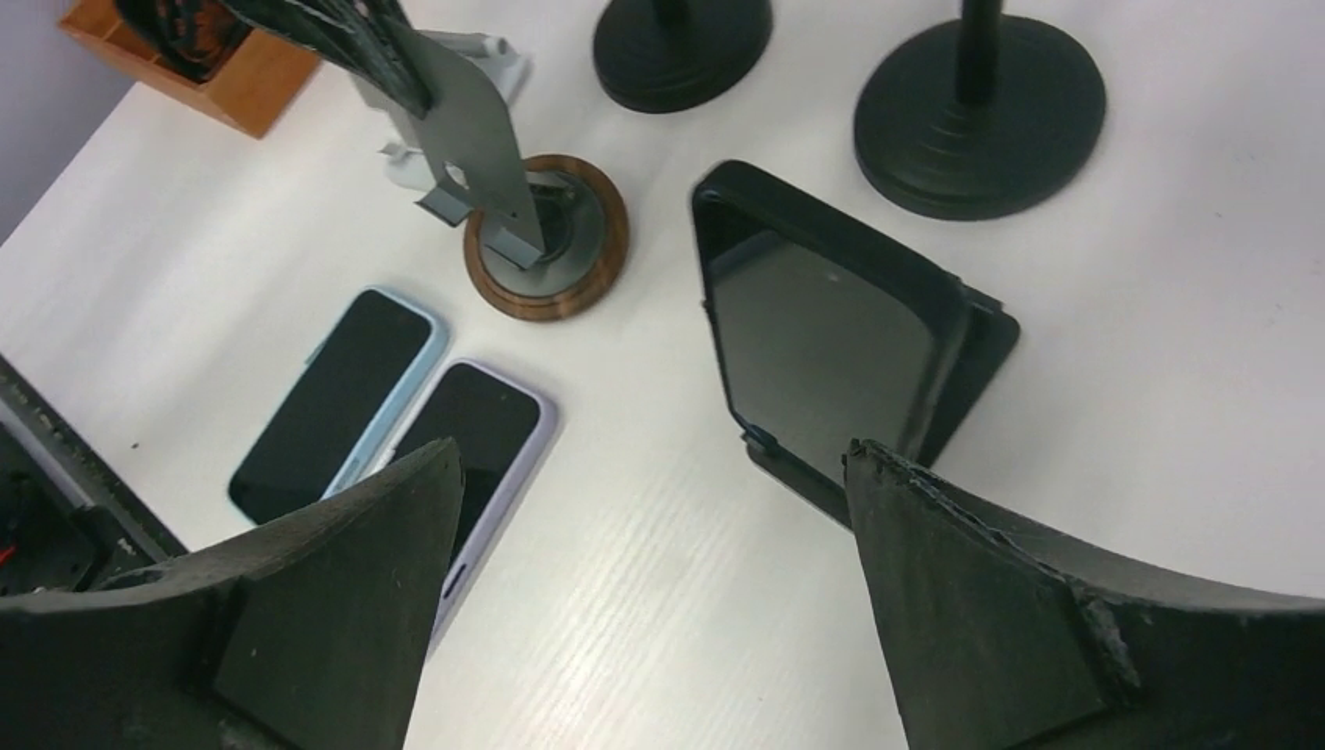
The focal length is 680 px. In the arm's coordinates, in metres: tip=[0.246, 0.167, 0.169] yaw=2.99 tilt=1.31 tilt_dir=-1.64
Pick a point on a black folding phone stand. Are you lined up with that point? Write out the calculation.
Black folding phone stand: pixel (844, 321)
Going straight down, the gripper lands at: (769, 556)
Gap right in the picture: about 0.044 m
Gap up in the picture: about 0.036 m
Picture right, in the arm's axes = (cos(yaw), sin(yaw)) = (cos(2.99), sin(2.99)) = (-0.989, 0.151)
Picture up, in the arm's axes = (-sin(yaw), cos(yaw)) = (-0.151, -0.989)
Move = gap right * picture right + gap up * picture up = 0.044 * (-0.989, 0.151) + 0.036 * (-0.151, -0.989) = (-0.049, -0.029) m
Target = tip + move = (0.246, 0.167) + (-0.049, -0.029) = (0.197, 0.138) m
Distance to move = sqrt((-0.049)^2 + (-0.029)^2) = 0.057 m
Lined up (within 0.02 m)? 0.057 >= 0.02, so no
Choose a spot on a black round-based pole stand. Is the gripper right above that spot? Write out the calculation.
Black round-based pole stand: pixel (678, 47)
Going straight down, the gripper lands at: (769, 556)
Gap right in the picture: about -0.031 m
Gap up in the picture: about 0.289 m
Picture right, in the arm's axes = (cos(yaw), sin(yaw)) = (cos(2.99), sin(2.99)) = (-0.989, 0.151)
Picture up, in the arm's axes = (-sin(yaw), cos(yaw)) = (-0.151, -0.989)
Move = gap right * picture right + gap up * picture up = -0.031 * (-0.989, 0.151) + 0.289 * (-0.151, -0.989) = (-0.013, -0.291) m
Target = tip + move = (0.246, 0.167) + (-0.013, -0.291) = (0.233, -0.124) m
Distance to move = sqrt((-0.013)^2 + (-0.291)^2) = 0.291 m
Lined up (within 0.02 m)? 0.291 >= 0.02, so no
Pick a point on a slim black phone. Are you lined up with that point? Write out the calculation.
Slim black phone: pixel (378, 352)
Going straight down, the gripper lands at: (769, 556)
Gap right in the picture: about -0.213 m
Gap up in the picture: about 0.121 m
Picture right, in the arm's axes = (cos(yaw), sin(yaw)) = (cos(2.99), sin(2.99)) = (-0.989, 0.151)
Picture up, in the arm's axes = (-sin(yaw), cos(yaw)) = (-0.151, -0.989)
Move = gap right * picture right + gap up * picture up = -0.213 * (-0.989, 0.151) + 0.121 * (-0.151, -0.989) = (0.192, -0.152) m
Target = tip + move = (0.246, 0.167) + (0.192, -0.152) = (0.438, 0.015) m
Distance to move = sqrt(0.192^2 + (-0.152)^2) = 0.245 m
Lined up (within 0.02 m)? 0.245 >= 0.02, so no
